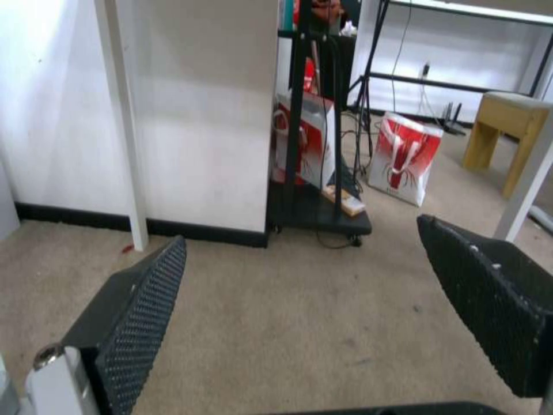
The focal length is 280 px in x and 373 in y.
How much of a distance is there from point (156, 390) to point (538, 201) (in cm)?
216.7

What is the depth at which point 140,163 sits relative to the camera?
935 mm

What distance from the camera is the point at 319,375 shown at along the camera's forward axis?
700 mm

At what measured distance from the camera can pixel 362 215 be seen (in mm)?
1158

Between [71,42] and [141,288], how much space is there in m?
0.987

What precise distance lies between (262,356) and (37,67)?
91.1 cm

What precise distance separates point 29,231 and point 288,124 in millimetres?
971

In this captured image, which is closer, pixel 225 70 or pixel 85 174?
pixel 225 70

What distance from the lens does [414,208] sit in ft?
4.759

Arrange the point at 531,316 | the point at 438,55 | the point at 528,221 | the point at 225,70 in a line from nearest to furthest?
the point at 531,316
the point at 225,70
the point at 528,221
the point at 438,55

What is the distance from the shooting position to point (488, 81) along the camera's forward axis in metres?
2.849

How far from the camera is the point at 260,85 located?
84.4 cm

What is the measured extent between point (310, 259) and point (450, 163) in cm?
162.1

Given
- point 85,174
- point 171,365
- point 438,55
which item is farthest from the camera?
point 438,55

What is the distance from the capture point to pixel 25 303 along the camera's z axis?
0.761 meters

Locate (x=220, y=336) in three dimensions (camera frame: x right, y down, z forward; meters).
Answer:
(-0.157, 0.245, 0.751)

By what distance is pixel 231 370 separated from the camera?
68.1 cm

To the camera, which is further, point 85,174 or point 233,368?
point 85,174

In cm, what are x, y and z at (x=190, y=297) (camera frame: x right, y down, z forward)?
(-26.5, 18.7, 84.0)

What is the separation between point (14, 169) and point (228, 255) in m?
0.759

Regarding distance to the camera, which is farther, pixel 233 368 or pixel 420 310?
pixel 420 310

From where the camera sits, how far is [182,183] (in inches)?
37.91

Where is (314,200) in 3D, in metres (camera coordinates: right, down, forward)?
(0.146, -0.040, 1.196)
